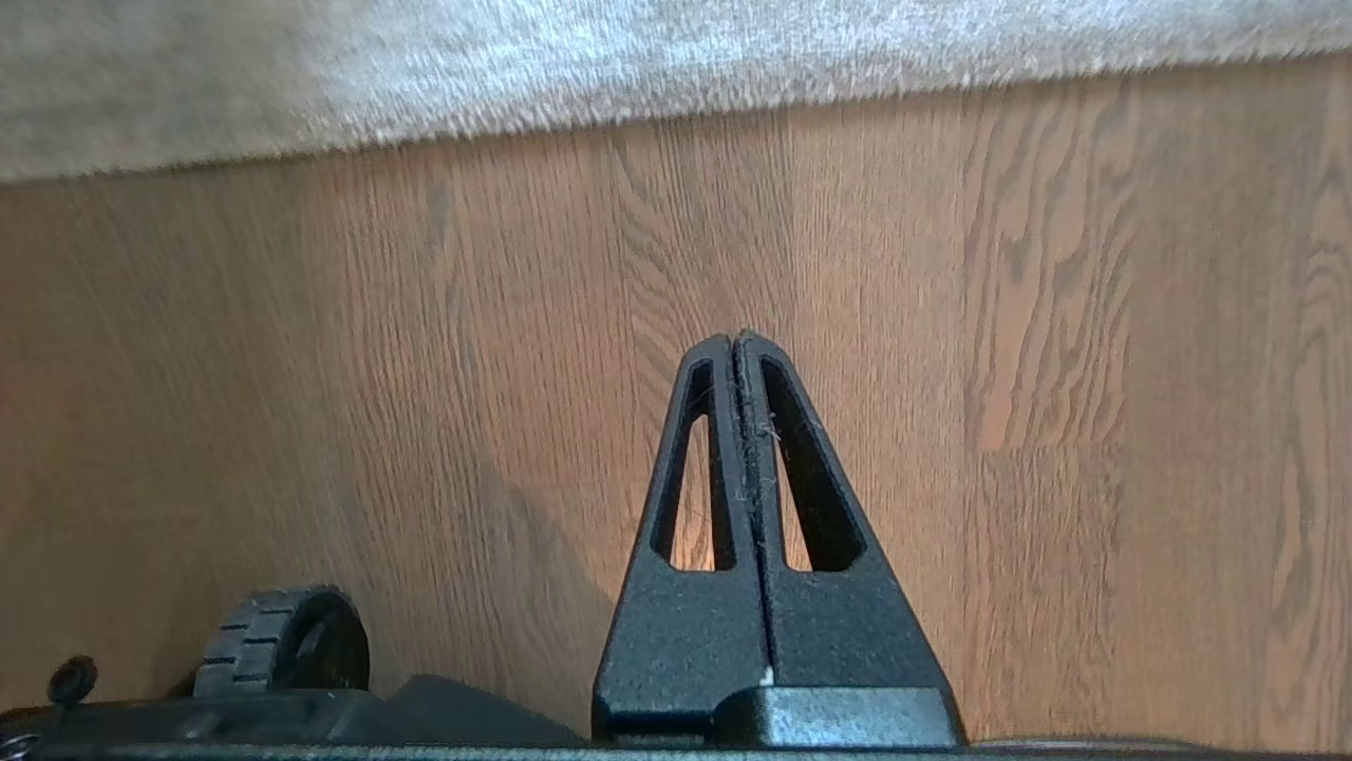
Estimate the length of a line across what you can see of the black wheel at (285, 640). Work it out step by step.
Real span ≈ 11.1 cm
Edge pixels: (209, 644), (365, 636)
Apparent span = √((365 - 209)² + (644 - 636)²) = 156 px
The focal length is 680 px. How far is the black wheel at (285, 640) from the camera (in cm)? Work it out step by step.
Depth = focal length × real span / apparent span = 680 × 11.1 / 156 = 48.4 cm
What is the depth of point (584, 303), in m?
0.520
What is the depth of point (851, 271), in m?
0.505
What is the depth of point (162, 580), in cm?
58.1
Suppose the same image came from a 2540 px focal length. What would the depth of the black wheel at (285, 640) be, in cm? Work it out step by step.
Depth = focal length × real span / apparent span = 2540 × 11.1 / 156 = 180.7 cm
